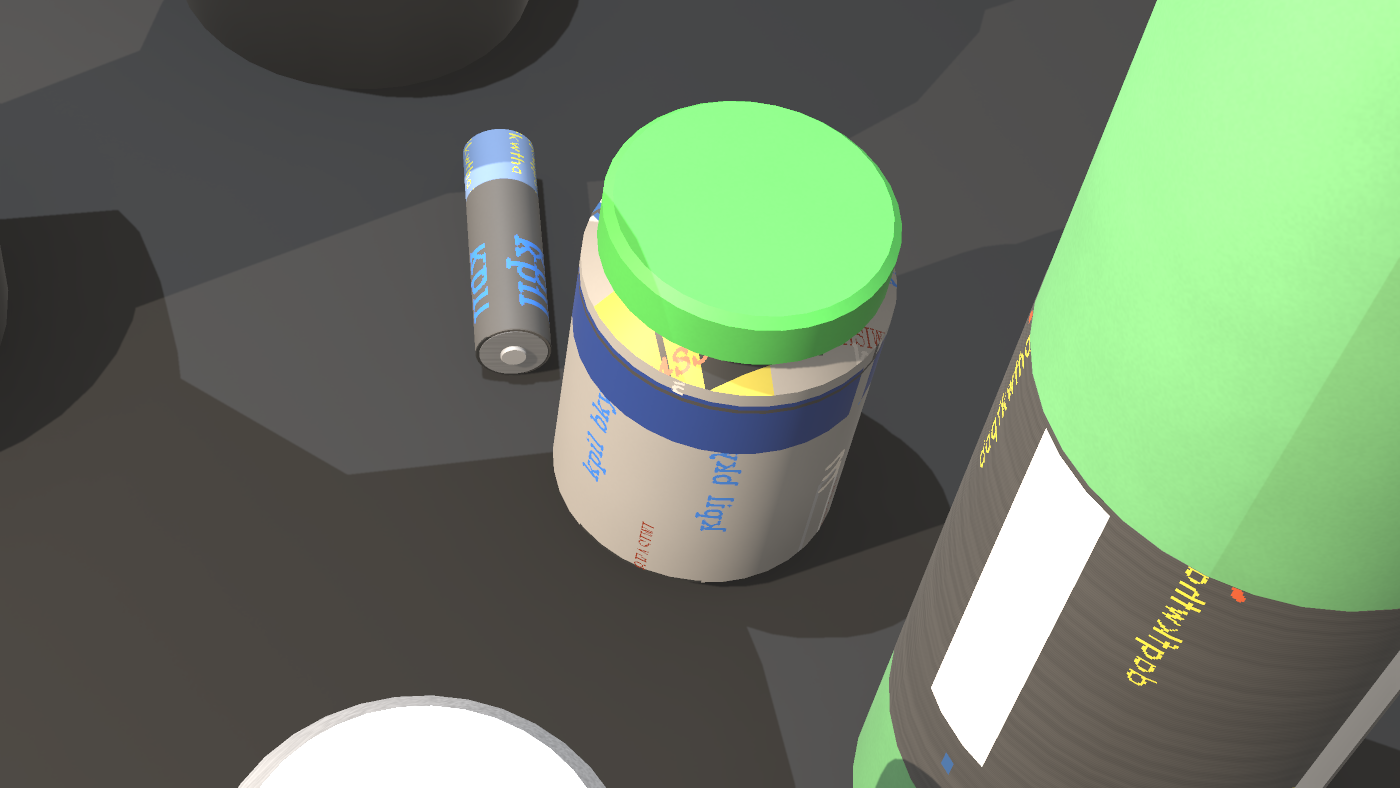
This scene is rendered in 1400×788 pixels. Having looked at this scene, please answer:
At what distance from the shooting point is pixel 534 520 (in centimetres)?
51.8

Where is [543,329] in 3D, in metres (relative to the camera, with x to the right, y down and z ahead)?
(-0.037, -0.015, 0.533)

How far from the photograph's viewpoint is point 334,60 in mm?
583

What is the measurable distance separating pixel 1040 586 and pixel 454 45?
27.9cm

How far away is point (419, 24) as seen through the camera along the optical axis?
57.9 cm

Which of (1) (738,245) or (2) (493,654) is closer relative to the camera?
(1) (738,245)

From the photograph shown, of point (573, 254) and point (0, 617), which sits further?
point (573, 254)

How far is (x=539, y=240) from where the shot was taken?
55.1 cm

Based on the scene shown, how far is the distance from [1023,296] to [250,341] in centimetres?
19.8

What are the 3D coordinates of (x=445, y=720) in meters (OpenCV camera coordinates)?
(-0.040, 0.051, 0.348)

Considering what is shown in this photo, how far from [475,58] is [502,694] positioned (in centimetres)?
19.4

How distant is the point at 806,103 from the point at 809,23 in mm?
32

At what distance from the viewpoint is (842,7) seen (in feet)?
2.09

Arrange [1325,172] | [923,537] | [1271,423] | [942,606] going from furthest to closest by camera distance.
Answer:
1. [923,537]
2. [942,606]
3. [1271,423]
4. [1325,172]

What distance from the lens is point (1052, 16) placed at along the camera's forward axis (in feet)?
2.12

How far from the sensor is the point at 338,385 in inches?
21.01

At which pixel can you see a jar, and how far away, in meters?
[723,338], 0.440 meters

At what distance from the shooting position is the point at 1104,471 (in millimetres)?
346
